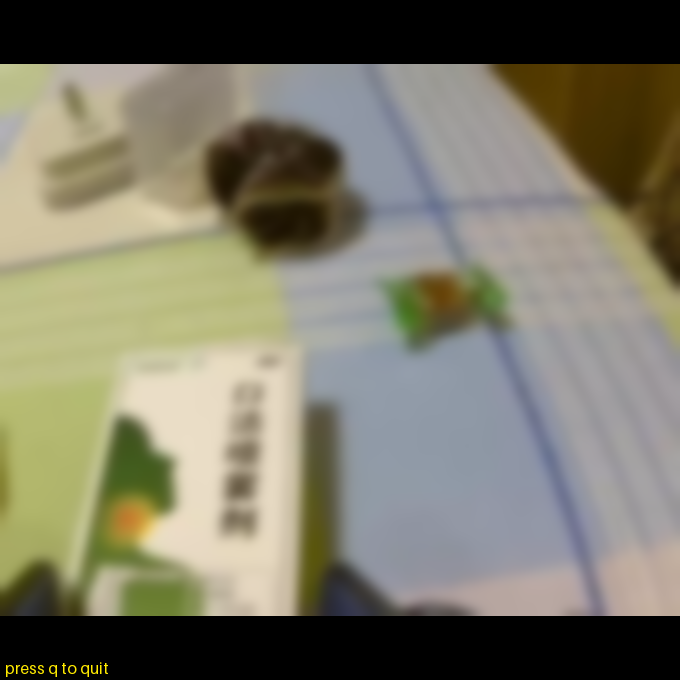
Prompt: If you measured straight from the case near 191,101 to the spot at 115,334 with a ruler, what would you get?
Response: As the crow flies, the case near 191,101 to the spot at 115,334 is 4.7 in.

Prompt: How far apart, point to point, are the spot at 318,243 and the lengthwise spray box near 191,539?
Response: The lengthwise spray box near 191,539 lies at a distance from the spot at 318,243 of about 6.6 in.

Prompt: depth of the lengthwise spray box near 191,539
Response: The lengthwise spray box near 191,539 is at a depth of 5.5 in.

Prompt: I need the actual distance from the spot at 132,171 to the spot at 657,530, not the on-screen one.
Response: Measured in 3D, the distance from the spot at 132,171 to the spot at 657,530 is 10.9 in.

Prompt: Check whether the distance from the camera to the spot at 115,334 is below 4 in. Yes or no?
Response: no

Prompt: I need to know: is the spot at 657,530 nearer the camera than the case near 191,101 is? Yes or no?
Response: yes

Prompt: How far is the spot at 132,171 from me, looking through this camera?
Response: Measured from the camera, the spot at 132,171 is 12.6 in away.

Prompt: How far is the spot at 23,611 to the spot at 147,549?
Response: The straight-line distance between the spot at 23,611 and the spot at 147,549 is 1.6 in.

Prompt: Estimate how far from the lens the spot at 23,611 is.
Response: From where the picture was taken, the spot at 23,611 is about 3.9 in away.

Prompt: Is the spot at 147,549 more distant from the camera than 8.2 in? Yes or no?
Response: no

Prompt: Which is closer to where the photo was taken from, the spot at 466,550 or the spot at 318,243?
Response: Comparing the spot at 466,550 and the spot at 318,243, the smaller distance from the camera belongs to the spot at 466,550.

